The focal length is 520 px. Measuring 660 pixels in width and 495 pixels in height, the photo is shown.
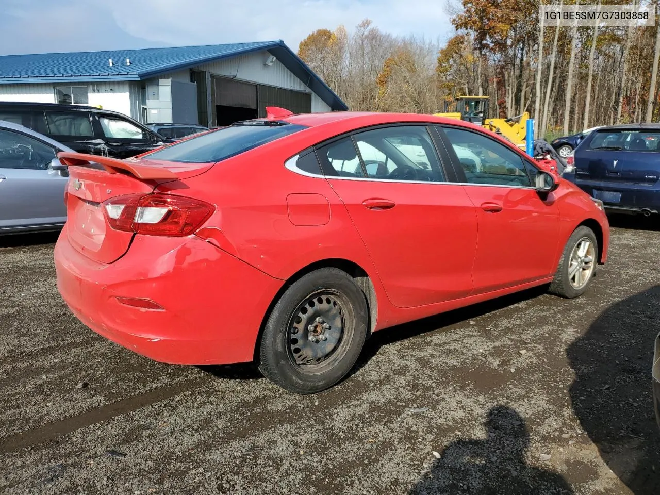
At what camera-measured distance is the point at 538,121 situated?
38.5 m

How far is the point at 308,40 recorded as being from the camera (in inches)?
2594

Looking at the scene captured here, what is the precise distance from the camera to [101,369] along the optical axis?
128 inches

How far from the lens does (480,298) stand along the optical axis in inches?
153

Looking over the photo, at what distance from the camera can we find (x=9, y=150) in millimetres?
6312

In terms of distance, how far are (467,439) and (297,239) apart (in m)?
1.31

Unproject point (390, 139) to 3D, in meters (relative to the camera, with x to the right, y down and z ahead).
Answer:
(0.39, -0.70, 3.40)

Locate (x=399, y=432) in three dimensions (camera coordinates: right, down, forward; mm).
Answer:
(353, 938, 2643)

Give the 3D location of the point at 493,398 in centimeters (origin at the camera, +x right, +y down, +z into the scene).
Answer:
(94, 86, 298)

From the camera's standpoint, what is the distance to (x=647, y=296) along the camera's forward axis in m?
4.97

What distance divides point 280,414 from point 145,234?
117cm

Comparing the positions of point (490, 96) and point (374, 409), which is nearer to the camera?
point (374, 409)

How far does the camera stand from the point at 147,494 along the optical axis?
216 centimetres

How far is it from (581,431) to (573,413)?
0.61 ft

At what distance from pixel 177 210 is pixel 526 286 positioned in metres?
2.98

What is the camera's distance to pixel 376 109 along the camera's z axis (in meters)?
47.6

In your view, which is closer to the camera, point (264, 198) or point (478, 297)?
point (264, 198)

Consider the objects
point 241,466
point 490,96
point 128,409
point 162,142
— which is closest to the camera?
point 241,466

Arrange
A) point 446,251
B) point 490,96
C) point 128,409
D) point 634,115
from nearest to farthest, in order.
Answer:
point 128,409 → point 446,251 → point 634,115 → point 490,96

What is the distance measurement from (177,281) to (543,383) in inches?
89.0

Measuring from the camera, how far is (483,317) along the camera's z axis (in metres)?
4.33

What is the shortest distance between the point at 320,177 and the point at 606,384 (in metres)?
2.14

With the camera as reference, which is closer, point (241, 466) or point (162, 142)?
point (241, 466)
